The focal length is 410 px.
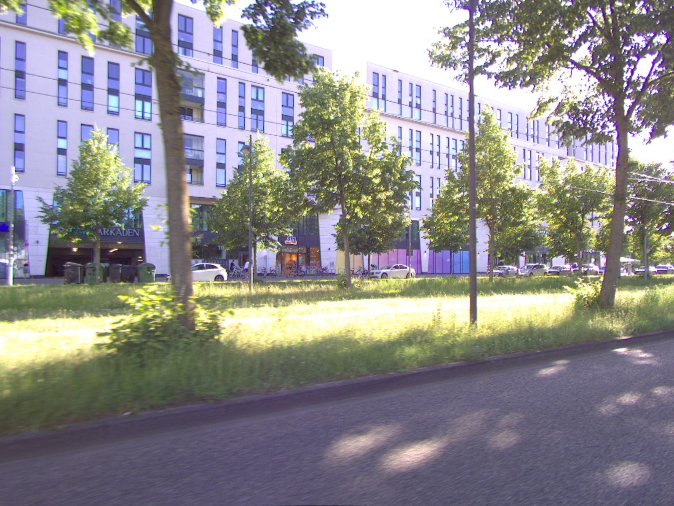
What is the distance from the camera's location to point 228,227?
2786 centimetres

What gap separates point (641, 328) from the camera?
8.40 metres

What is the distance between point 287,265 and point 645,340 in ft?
145

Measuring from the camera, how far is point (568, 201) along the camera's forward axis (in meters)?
27.8

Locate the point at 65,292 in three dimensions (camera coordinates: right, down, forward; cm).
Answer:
(-864, 121, 1289)

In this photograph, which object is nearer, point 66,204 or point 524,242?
point 66,204

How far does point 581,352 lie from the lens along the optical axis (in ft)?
22.5

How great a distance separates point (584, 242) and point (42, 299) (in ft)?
173

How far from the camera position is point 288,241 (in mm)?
45683

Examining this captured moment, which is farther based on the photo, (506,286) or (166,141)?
(506,286)

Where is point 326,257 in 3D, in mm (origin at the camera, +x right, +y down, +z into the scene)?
(-1228, 481, 48192)

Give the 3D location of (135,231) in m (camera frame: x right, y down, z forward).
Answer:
(-18.42, -1.91, 37.19)

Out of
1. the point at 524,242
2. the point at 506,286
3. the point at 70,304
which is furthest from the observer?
the point at 524,242

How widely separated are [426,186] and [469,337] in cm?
5222

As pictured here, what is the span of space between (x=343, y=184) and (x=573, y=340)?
14.0 meters

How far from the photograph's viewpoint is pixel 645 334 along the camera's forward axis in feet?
27.3

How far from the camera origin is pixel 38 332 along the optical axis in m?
7.16

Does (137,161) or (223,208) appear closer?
(223,208)

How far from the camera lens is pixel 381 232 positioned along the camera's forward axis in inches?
1339

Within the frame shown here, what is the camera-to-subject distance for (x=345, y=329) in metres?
6.93

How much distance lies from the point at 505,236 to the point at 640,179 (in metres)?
14.5

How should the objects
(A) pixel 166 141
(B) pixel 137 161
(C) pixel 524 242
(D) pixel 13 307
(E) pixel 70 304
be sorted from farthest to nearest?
(C) pixel 524 242, (B) pixel 137 161, (E) pixel 70 304, (D) pixel 13 307, (A) pixel 166 141

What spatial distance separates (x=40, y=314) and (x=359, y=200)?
1430 cm
